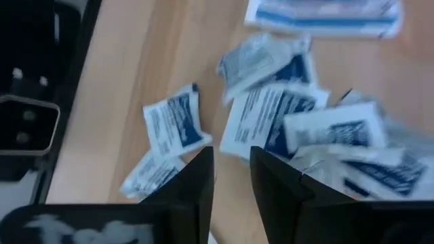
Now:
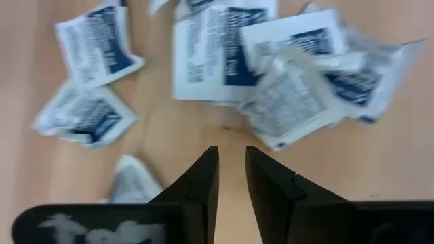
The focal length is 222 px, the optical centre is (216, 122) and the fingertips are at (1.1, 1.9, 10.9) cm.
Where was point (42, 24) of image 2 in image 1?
[133, 107]
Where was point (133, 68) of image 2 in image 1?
[202, 143]
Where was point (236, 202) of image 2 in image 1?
out of view
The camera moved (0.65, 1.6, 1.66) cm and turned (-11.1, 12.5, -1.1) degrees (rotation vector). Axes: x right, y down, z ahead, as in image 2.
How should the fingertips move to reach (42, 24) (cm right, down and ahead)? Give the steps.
Same point in image 1: (133, 107)
Lens distortion: small
Corrected for the turn = (133, 107) rotated by (11.1, -12.5, 1.1) degrees = (68, 56)
Shift in y = 56 - 24 = 32 px
Pixels from centre = 56 - 122 = -66 px
Depth = (focal length × move down - pixels from centre × move ahead) / shift = (222 × 1.6 - (-66) × 1.66) / 32 = (355.2 - (-109.56)) / 32 = 464.76 / 32 = 14.5 cm
Right of the camera ≈ -11.5 cm
Down from the camera ≈ -6.5 cm
From the fingertips = (right, down, depth) - fingertips = (-11.5, -6.5, 14.5) - (1.1, 1.9, 10.9) = (-12.6, -8.4, 3.6) cm
Between the fingers? no
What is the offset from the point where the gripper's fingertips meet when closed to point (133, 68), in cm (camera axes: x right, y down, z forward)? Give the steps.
Same point in image 1: (202, 143)
Lens distortion: small
Corrected for the turn = (202, 143) rotated by (11.1, -12.5, 1.1) degrees = (152, 99)
Shift in y = 99 - 68 = 31 px
Pixels from centre = 99 - 122 = -23 px
Depth = (focal length × move down - pixels from centre × move ahead) / shift = (222 × 1.6 - (-23) × 1.66) / 31 = (355.2 - (-38.18)) / 31 = 393.38 / 31 = 12.7 cm
Right of the camera = (x - centre x) × depth / focal length = (133 - 216) × 12.7 / 222 = -4.7 cm
Down from the camera = (y - centre y) × depth / focal length = (68 - 122) × 12.7 / 222 = -3.1 cm
From the fingertips = (right, down, depth) - fingertips = (-4.7, -3.1, 12.7) - (1.1, 1.9, 10.9) = (-5.8, -5.0, 1.8) cm
Between the fingers? no
